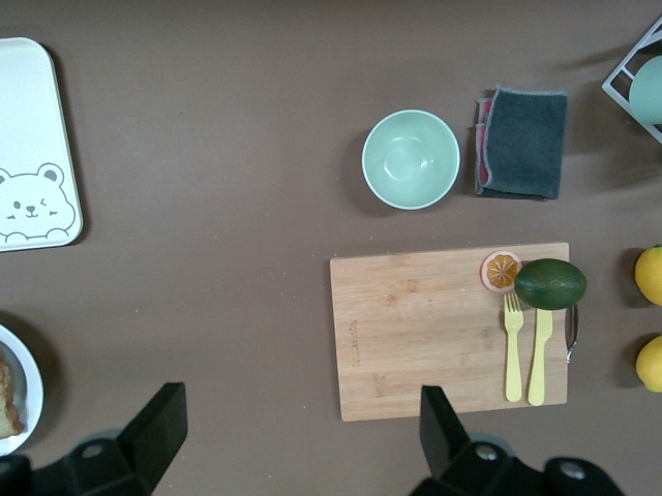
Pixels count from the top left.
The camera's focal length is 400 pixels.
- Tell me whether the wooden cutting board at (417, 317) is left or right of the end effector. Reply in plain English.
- In this image, the wooden cutting board at (417, 317) sits on the gripper's right.
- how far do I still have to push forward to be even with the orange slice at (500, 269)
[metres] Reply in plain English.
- Looking down the gripper's axis, the fingertips are behind the orange slice at (500, 269) by 0.377 m.
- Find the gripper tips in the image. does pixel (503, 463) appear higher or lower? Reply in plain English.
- Pixel (503, 463) is lower in the image.
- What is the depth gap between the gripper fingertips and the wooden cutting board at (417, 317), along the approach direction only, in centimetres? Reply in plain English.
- The gripper's remaining advance to be level with the wooden cutting board at (417, 317) is 38.3 cm.
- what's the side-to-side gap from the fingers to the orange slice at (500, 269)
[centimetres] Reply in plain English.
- The left/right displacement of the orange slice at (500, 269) relative to the tool tip is 24.1 cm to the right.
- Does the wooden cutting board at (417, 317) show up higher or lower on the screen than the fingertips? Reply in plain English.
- In the frame, the wooden cutting board at (417, 317) appears higher than the fingertips.
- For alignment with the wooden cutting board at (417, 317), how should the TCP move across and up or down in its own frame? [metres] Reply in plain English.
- The in-plane displacement from the gripper axis to the wooden cutting board at (417, 317) amounts to 0.131 m to the right and 0.080 m down.
